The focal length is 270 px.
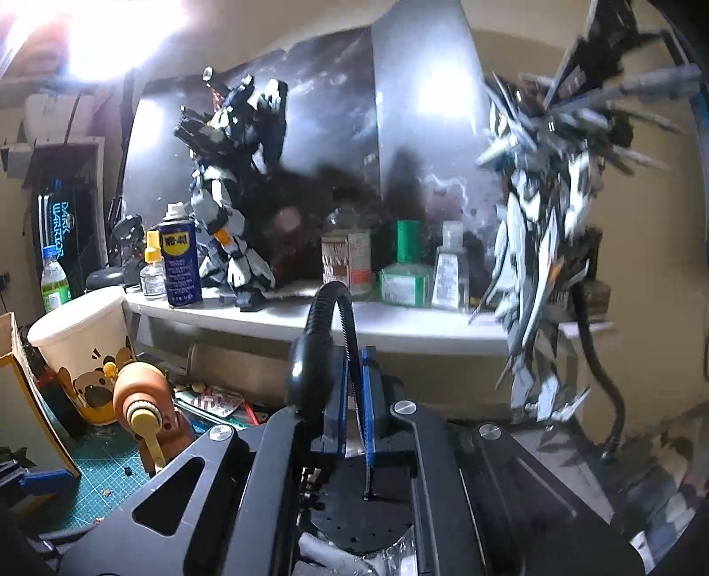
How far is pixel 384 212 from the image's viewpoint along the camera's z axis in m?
0.290

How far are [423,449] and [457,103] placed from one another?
26.3cm

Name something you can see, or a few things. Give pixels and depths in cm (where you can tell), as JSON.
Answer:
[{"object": "shelf", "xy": [399, 326], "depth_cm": 20.3}, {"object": "thin black gooseneck stem", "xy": [352, 346]}]

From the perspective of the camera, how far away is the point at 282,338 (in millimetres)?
215

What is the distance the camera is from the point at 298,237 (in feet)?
1.121

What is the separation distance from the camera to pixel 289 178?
0.336 metres

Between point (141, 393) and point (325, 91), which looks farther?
point (325, 91)

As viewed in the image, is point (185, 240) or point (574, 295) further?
point (185, 240)

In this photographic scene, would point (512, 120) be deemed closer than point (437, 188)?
Yes

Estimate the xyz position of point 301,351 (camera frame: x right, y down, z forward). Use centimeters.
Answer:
(-1.5, 1.9, 7.7)

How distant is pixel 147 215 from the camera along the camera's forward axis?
0.337 m

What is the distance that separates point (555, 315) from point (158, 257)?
0.395 m

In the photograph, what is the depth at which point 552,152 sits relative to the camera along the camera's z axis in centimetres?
9.9

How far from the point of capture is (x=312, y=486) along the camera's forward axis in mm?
178

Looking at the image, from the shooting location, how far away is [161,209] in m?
0.348

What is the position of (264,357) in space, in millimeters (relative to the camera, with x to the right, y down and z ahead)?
(-111, 91, 325)

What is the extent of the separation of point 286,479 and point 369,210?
259mm

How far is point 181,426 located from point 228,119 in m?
0.312
